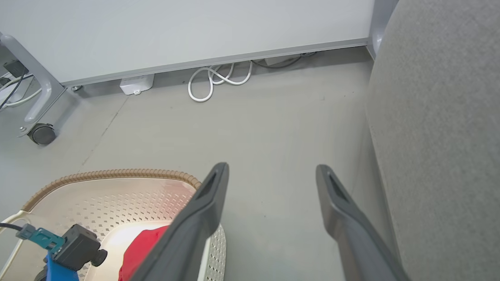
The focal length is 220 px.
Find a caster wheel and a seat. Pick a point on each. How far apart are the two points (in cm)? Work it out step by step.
Caster wheel: pixel (42, 133), depth ≈ 60.3 cm
Seat: pixel (474, 156), depth ≈ 13.0 cm
Offset in the image plane ≈ 79.0 cm
Depth offset = 60.3 - 13.0 = 47.3 cm
Distance = sqrt(offset in the image plane^2 + depth offset^2) = sqrt(79.0^2 + 47.3^2) = 92.1 cm
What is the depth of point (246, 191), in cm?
44.6
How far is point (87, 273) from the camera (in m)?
0.369
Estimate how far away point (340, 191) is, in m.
0.087
